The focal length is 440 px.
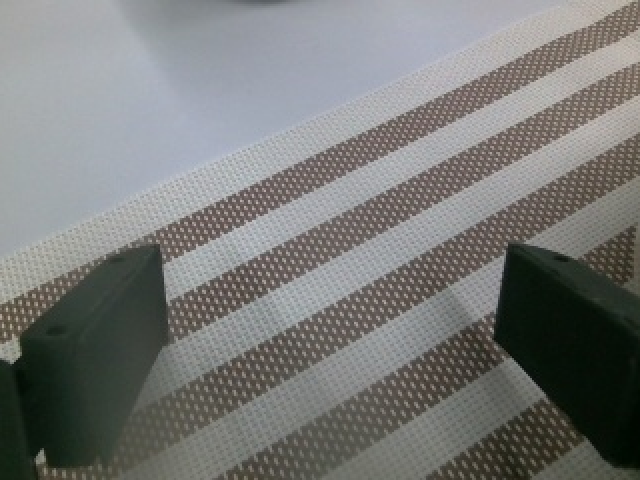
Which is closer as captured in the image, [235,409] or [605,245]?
[235,409]

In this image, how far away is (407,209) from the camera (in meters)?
0.13

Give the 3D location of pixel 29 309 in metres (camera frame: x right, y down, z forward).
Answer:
(-0.082, 0.019, 0.116)

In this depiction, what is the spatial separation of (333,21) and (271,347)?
0.427ft

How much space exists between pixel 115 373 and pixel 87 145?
0.336ft

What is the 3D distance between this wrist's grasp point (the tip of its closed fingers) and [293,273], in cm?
1.4

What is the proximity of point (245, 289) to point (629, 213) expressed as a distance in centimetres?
11.4

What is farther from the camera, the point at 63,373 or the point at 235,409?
the point at 235,409

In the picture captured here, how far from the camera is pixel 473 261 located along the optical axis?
0.12 m

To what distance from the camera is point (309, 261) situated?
124mm

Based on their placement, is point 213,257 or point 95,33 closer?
point 213,257

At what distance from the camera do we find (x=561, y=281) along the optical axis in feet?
0.25

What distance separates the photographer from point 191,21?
0.17 meters

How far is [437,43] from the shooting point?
0.544ft

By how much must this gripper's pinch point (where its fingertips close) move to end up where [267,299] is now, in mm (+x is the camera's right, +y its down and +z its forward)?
(-16, 10, 6)

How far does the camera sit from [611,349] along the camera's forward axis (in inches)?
2.63

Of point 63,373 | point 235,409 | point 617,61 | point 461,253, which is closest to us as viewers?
point 63,373

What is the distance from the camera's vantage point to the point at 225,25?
0.17 metres

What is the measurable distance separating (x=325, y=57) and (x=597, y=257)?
11.2cm

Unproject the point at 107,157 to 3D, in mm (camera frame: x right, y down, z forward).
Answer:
(-72, -28, 141)

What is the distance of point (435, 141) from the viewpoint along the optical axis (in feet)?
0.47

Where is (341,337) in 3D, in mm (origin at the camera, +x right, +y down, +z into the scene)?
(5, 26, 115)

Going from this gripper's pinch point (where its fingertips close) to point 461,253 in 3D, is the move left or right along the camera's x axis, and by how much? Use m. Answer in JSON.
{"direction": "right", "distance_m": 0.038}

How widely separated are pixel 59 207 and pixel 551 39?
0.601 ft

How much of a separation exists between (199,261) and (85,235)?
3.7 centimetres

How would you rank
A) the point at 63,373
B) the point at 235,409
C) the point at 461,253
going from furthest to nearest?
the point at 461,253, the point at 235,409, the point at 63,373

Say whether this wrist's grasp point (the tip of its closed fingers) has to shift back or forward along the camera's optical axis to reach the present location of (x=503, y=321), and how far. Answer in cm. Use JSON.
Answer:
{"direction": "back", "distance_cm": 1.9}
